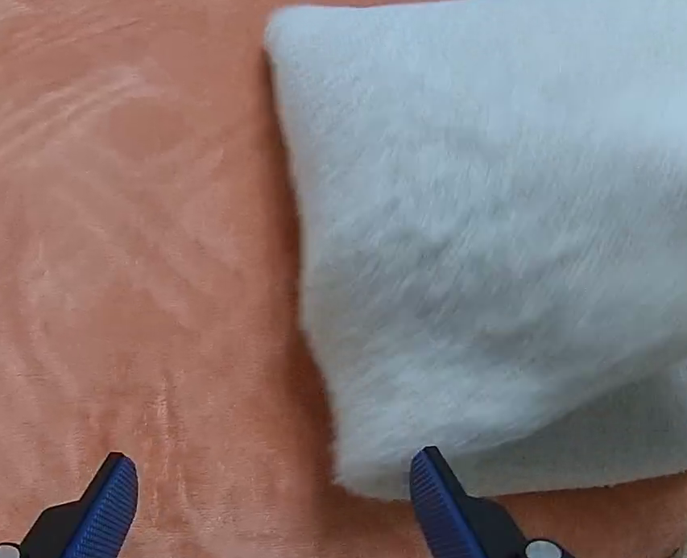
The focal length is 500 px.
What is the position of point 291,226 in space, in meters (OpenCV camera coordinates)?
(-0.025, -0.026, 0.242)

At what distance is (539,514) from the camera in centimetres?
20.6

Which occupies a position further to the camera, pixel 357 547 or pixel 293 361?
pixel 293 361

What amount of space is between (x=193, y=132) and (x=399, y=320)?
0.169 metres

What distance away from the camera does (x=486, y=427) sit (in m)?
0.142

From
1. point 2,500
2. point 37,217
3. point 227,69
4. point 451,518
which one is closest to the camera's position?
point 451,518

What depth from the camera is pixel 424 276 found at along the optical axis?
156mm

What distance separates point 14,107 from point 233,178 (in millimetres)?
149

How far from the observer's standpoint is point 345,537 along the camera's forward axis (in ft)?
0.583

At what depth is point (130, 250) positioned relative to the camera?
0.212 m

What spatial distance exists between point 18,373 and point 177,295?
0.256 feet

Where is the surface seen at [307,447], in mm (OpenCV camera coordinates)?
(-14, 68, 192)

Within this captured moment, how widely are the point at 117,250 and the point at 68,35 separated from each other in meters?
0.205

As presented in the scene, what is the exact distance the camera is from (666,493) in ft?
0.767

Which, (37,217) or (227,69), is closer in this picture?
(37,217)

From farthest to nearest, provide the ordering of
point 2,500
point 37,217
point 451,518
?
point 37,217 > point 2,500 > point 451,518

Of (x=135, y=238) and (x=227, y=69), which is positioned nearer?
(x=135, y=238)

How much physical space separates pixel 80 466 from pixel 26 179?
153 millimetres

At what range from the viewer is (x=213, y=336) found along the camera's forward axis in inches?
8.02

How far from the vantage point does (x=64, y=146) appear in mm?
232

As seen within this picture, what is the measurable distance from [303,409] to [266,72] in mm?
217

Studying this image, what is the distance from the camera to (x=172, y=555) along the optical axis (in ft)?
0.510

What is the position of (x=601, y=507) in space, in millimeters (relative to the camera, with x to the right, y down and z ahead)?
(142, 115, 217)
